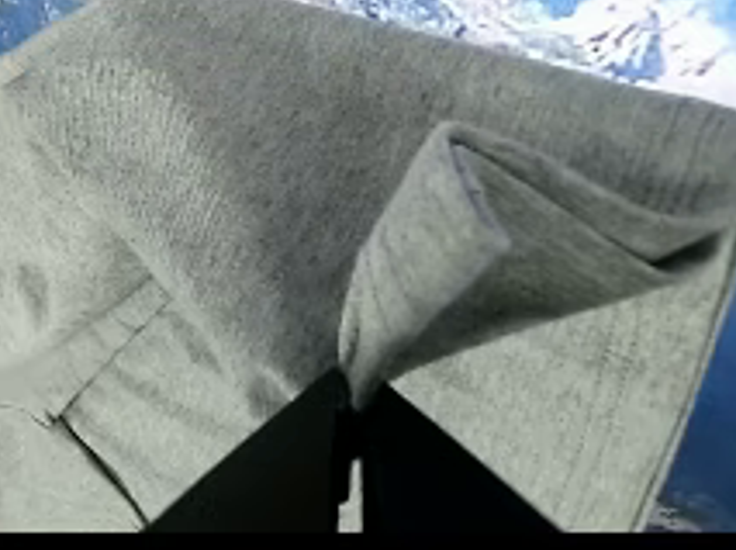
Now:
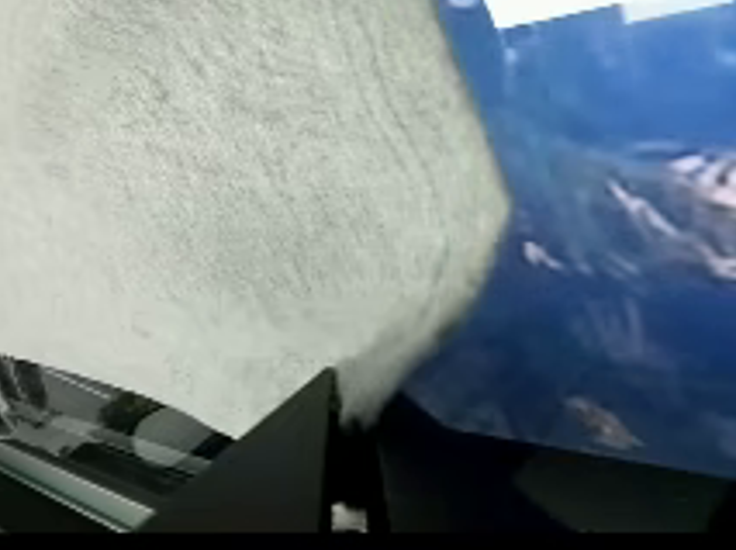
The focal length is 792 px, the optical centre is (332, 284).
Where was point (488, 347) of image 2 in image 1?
out of view
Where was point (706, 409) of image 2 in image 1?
out of view
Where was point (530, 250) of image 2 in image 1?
out of view
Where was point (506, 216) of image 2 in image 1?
out of view
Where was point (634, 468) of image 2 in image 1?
out of view
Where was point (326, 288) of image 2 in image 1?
out of view
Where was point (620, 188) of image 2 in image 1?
out of view
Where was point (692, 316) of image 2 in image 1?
out of view
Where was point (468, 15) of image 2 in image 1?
out of view
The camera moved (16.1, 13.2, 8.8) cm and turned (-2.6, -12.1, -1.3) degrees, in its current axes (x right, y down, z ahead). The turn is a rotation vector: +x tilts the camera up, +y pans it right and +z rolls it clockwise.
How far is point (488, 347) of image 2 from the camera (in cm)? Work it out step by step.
Match in image 1: out of view, so can't triangulate
Depth ≈ 16.5 cm
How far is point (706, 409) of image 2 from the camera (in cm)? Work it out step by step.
Match in image 1: out of view, so can't triangulate
Depth ≈ 14.1 cm
